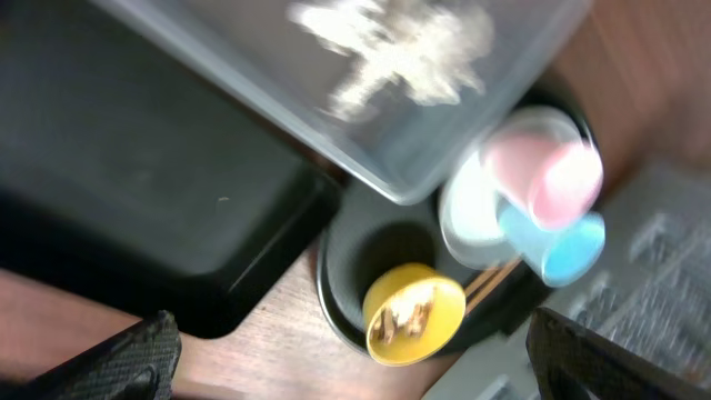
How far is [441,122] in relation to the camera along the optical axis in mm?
265

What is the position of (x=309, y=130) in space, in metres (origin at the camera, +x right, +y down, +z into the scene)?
(-0.029, -0.042, 0.216)

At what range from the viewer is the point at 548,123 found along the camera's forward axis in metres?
0.377

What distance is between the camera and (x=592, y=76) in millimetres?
393

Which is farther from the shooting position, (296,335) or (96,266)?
(296,335)

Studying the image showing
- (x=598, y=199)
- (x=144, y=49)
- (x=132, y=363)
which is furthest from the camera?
(x=598, y=199)

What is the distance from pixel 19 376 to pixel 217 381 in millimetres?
172

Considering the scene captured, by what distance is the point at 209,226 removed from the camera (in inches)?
12.18

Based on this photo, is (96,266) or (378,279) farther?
(378,279)

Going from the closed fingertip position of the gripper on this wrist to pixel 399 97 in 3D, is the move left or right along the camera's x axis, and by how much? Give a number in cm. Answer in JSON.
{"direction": "right", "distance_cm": 3.7}

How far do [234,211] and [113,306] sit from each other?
0.121 meters

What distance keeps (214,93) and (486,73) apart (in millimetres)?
200

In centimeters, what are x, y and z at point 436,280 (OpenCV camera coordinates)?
(7.5, 7.5, 34.3)

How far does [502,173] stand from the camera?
33.9cm

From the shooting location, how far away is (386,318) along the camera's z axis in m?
0.380

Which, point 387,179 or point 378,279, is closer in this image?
point 387,179

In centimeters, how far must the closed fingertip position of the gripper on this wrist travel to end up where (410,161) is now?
18.1

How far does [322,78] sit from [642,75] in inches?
15.29

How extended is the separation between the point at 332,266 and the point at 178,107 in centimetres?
21.0

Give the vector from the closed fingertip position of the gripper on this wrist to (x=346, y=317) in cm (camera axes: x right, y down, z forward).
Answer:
(-1.2, 10.1, 32.2)

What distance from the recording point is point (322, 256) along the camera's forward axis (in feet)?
1.191

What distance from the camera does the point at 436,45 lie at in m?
0.291

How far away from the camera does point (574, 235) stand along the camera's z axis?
37.8 cm

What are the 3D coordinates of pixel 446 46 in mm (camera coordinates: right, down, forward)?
(72, -126, 291)

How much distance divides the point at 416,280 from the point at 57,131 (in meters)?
0.301

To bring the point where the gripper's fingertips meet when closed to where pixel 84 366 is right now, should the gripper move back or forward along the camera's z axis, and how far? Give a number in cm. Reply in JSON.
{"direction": "back", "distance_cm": 3.1}

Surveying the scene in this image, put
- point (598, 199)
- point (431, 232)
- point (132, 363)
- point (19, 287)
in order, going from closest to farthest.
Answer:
point (132, 363)
point (19, 287)
point (431, 232)
point (598, 199)
